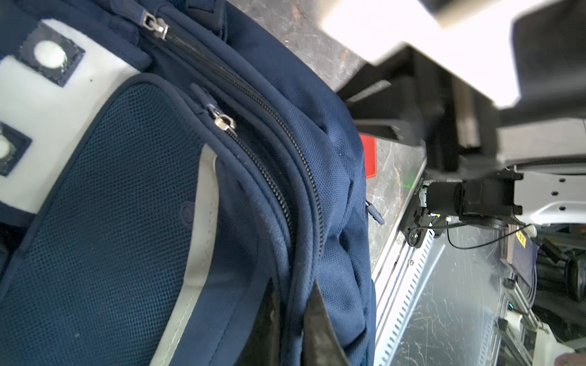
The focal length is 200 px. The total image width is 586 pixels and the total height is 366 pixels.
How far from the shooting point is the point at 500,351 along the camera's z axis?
1.928 feet

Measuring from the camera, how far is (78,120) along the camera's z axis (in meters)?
0.113

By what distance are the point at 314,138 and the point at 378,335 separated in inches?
16.25

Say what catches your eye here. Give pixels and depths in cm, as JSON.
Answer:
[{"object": "backpack", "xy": [127, 221], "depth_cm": 11.4}]

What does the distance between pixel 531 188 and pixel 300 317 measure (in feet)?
1.263

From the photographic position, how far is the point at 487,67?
0.246ft

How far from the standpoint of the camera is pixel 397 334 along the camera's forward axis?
386mm

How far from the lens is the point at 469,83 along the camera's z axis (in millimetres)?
83

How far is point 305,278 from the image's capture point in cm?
7.2

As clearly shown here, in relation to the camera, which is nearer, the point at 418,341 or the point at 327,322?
the point at 327,322

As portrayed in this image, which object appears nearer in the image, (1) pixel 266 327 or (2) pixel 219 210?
(1) pixel 266 327

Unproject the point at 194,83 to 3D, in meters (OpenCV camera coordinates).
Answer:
(-0.051, -0.046, 0.107)

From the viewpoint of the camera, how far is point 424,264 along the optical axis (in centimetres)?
43.6

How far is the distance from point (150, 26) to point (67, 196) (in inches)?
3.83

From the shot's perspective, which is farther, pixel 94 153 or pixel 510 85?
pixel 94 153

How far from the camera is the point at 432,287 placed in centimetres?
44.8

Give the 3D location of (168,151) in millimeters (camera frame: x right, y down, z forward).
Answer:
(-69, -13, 113)

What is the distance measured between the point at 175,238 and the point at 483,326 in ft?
2.632
